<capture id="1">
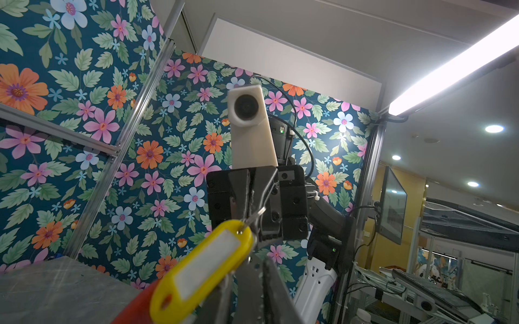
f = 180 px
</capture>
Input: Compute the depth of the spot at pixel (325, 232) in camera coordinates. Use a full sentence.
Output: The spot at pixel (325, 232) appears at a camera distance of 41.2 cm.
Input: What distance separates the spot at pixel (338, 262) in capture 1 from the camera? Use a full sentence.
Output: The distance from the camera to the spot at pixel (338, 262) in capture 1 is 41.7 cm.
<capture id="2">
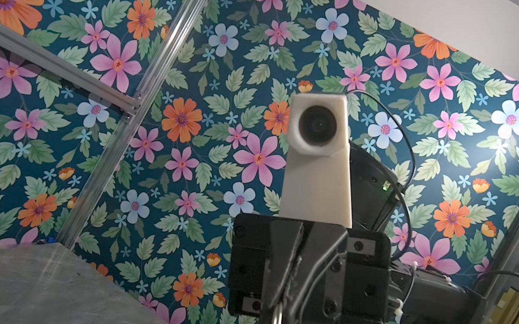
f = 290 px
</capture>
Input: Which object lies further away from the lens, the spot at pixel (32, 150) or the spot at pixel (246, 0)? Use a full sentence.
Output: Given the spot at pixel (32, 150) and the spot at pixel (246, 0), the farther one from the lens is the spot at pixel (246, 0).
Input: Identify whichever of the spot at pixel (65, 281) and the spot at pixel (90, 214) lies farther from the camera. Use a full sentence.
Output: Of the pair the spot at pixel (65, 281) and the spot at pixel (90, 214), the one farther out is the spot at pixel (90, 214).
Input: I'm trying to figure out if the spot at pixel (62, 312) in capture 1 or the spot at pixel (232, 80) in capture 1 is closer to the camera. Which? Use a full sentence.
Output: Between the spot at pixel (62, 312) in capture 1 and the spot at pixel (232, 80) in capture 1, the one closer to the camera is the spot at pixel (62, 312) in capture 1.
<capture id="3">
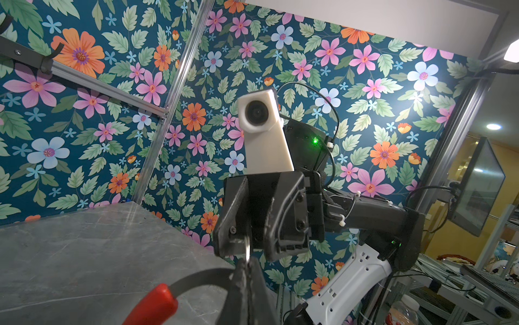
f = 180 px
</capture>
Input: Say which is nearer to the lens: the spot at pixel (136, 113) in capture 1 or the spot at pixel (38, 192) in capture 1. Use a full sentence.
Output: Of the spot at pixel (136, 113) in capture 1 and the spot at pixel (38, 192) in capture 1, the one in front from the camera's view is the spot at pixel (38, 192) in capture 1.
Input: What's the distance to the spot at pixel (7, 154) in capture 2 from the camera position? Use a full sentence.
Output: From the lens, the spot at pixel (7, 154) in capture 2 is about 64.9 cm away.
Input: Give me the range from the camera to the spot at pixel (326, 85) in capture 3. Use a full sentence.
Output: The camera sees the spot at pixel (326, 85) in capture 3 at a depth of 67.5 cm.
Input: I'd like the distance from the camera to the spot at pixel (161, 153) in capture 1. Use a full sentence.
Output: The z-distance from the camera to the spot at pixel (161, 153) in capture 1 is 78.6 cm.
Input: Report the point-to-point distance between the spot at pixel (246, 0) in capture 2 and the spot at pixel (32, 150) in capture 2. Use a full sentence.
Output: Taking depth into account, the spot at pixel (246, 0) in capture 2 and the spot at pixel (32, 150) in capture 2 are 62.6 cm apart.
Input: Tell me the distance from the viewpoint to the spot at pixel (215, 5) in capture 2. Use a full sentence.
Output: The z-distance from the camera to the spot at pixel (215, 5) in capture 2 is 88.0 cm.
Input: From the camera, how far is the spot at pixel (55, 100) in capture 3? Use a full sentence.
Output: The range from the camera to the spot at pixel (55, 100) in capture 3 is 47.6 cm.
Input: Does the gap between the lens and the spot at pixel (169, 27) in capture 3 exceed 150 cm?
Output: No
